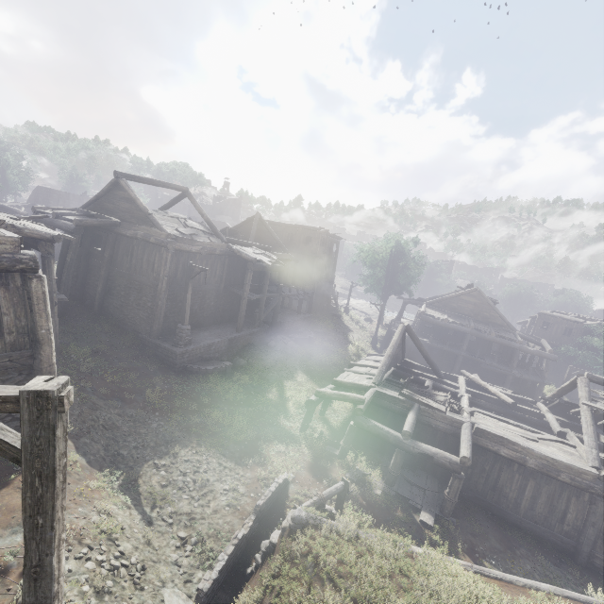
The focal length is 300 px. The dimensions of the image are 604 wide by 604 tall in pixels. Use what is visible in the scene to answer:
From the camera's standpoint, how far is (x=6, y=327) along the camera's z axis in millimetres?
7359

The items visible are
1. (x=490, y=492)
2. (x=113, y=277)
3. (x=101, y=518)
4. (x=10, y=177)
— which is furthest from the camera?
(x=10, y=177)

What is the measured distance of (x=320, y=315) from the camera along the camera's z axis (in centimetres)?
3688

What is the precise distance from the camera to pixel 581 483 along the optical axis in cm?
1189

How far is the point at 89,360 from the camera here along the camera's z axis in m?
14.0

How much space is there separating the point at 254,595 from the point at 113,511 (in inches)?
180

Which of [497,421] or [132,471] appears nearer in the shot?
[132,471]

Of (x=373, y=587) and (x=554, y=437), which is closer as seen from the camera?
(x=373, y=587)

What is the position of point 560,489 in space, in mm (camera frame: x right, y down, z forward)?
(10483, 7609, 12266)

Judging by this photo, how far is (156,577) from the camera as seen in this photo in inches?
277

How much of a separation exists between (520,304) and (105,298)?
80838mm

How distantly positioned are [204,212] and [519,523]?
24242 mm

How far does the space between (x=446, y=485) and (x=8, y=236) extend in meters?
18.3

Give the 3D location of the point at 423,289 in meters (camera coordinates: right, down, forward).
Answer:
(30.02, -3.15, 74.75)

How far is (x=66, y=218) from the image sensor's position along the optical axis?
17875mm

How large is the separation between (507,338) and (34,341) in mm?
32537

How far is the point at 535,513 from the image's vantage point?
12555mm

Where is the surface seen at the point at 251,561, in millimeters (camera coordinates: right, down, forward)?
(-1460, 7492, 8734)

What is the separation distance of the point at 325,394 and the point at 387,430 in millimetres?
3266

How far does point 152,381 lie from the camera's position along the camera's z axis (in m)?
15.1

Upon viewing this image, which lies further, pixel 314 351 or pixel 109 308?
pixel 314 351

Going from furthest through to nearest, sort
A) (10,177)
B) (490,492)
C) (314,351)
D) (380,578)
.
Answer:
(10,177), (314,351), (490,492), (380,578)

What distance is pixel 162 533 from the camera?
862 centimetres
